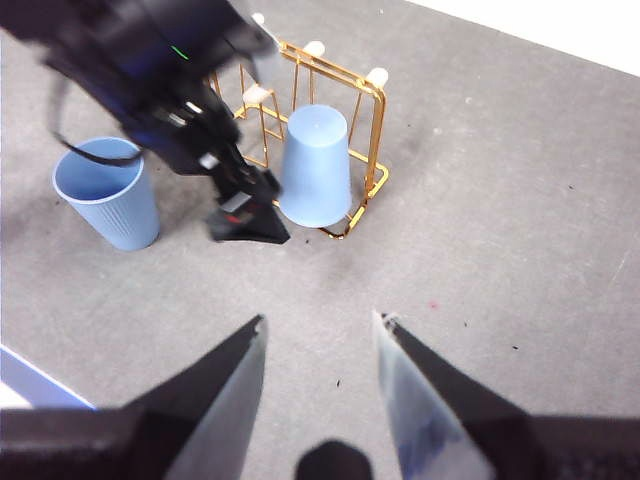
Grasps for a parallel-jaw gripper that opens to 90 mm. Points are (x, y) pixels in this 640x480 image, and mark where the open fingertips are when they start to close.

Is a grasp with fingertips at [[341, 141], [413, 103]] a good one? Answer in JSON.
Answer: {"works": false, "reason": "misses"}

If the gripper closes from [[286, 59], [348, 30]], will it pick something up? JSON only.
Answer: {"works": false, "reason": "misses"}

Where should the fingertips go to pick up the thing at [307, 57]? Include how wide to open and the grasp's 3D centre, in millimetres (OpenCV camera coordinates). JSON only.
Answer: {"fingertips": [[317, 95], [392, 83]], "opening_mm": 78, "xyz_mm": [27, -147, 443]}

